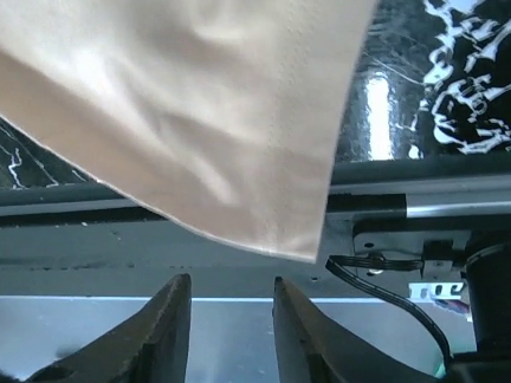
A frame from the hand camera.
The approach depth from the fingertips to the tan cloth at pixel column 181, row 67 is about 4.5 cm.
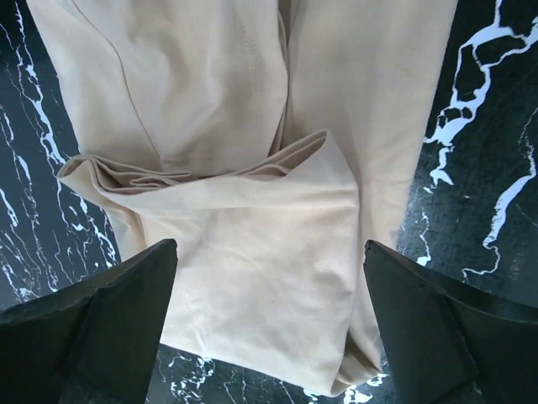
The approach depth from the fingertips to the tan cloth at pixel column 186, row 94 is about 10.5 cm.
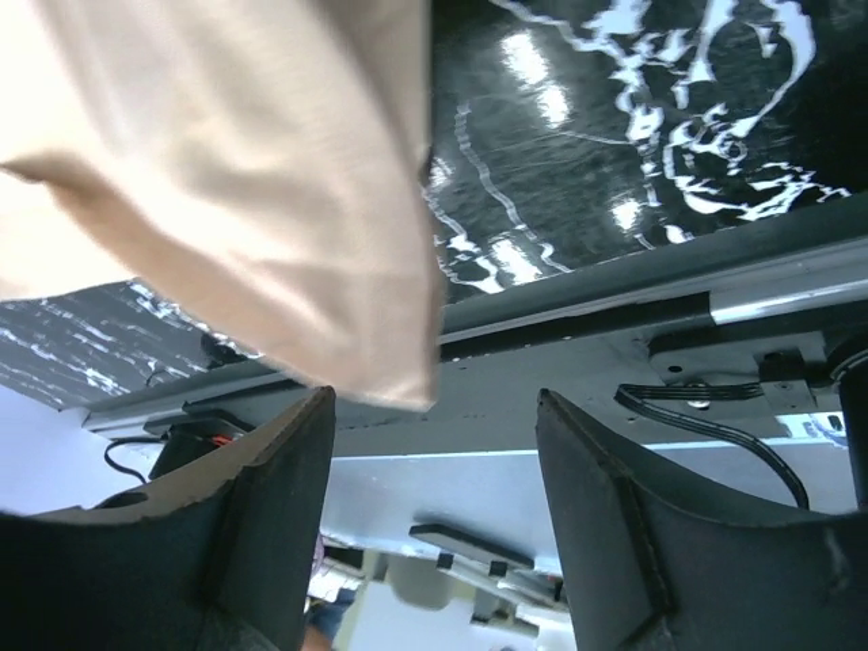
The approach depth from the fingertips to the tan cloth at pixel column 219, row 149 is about 4.1 cm.
